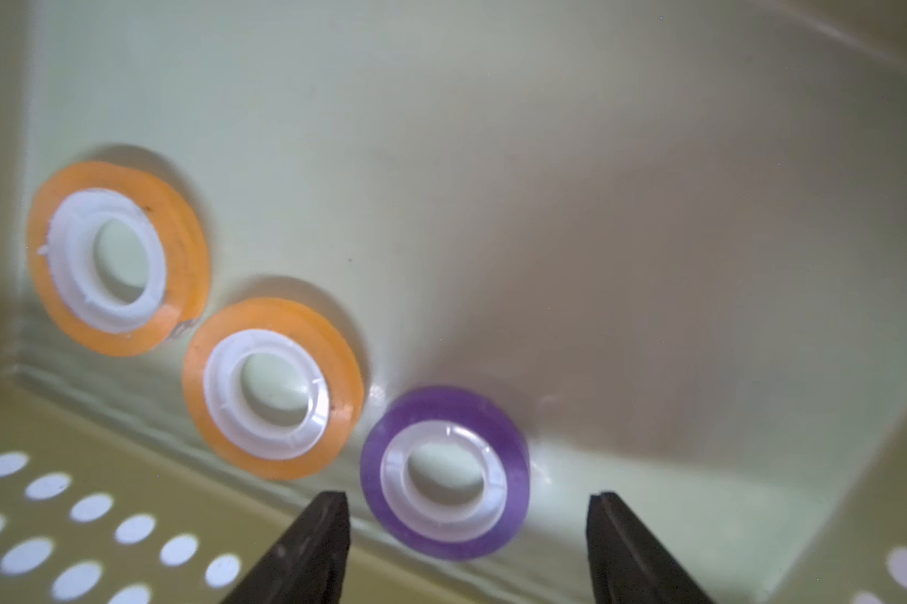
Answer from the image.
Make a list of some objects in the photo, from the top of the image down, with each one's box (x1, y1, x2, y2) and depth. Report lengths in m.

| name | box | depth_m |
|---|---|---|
| orange tape roll | [27, 161, 210, 357] | 0.109 |
| orange tape roll | [182, 298, 365, 480] | 0.115 |
| purple tape roll | [361, 387, 530, 560] | 0.111 |

